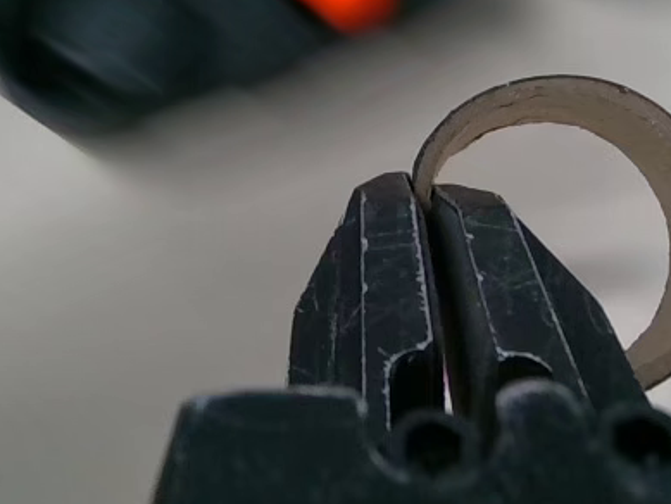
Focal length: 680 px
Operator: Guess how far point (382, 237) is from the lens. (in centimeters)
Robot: Roughly 8.0 cm from the viewpoint.
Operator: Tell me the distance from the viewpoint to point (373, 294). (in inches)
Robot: The camera is 2.8 in from point (373, 294).
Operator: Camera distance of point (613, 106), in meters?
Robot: About 0.100 m.
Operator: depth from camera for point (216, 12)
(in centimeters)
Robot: About 17.5 cm.
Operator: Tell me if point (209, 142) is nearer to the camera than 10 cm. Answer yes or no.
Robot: no
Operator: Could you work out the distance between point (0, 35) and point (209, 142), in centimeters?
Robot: Estimated: 5.8 cm.
